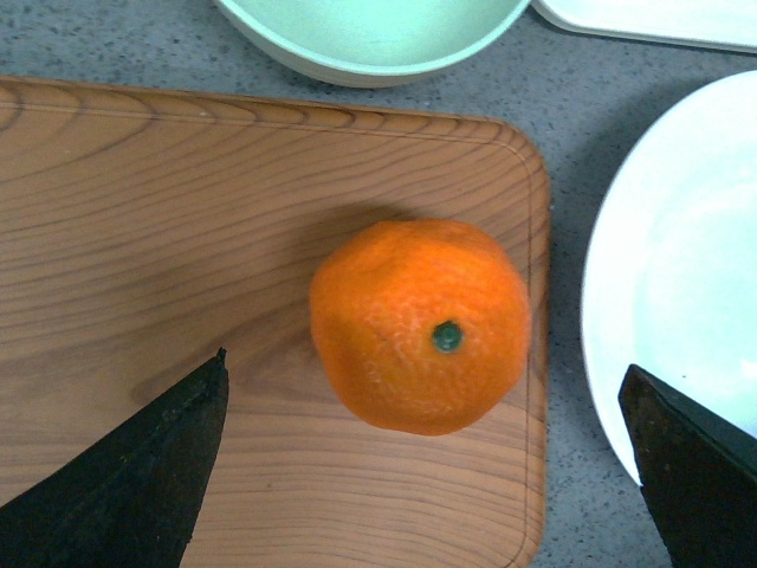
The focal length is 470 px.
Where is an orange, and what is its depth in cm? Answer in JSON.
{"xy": [419, 326], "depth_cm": 13.0}
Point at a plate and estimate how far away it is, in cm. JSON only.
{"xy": [687, 262], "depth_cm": 23.6}
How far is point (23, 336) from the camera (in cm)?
17.0
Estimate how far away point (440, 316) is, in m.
0.13
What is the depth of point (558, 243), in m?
0.23
